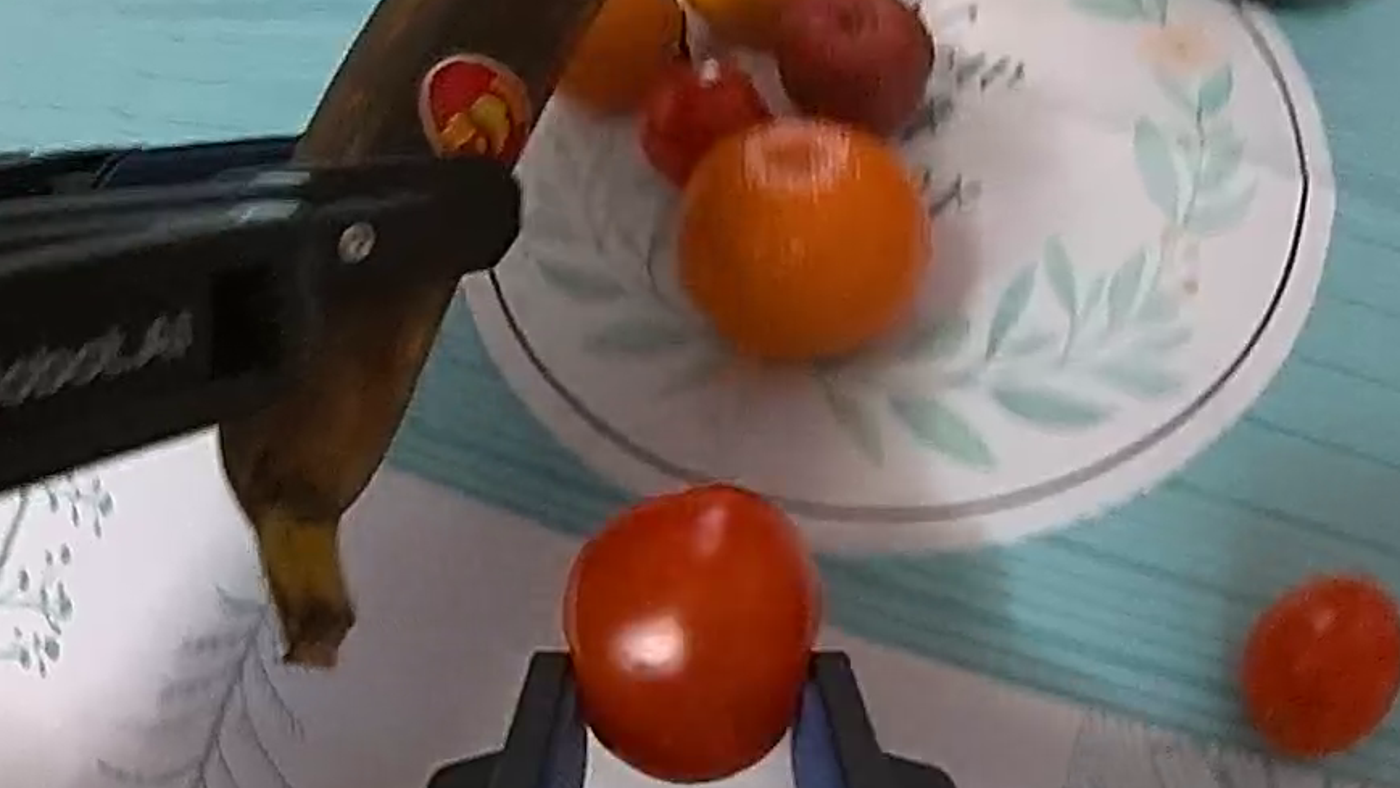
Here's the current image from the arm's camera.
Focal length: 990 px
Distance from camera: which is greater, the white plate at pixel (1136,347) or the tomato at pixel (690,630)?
the white plate
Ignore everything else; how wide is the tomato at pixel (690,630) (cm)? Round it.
3 centimetres
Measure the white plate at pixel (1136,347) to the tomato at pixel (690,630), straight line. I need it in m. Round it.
0.11 metres
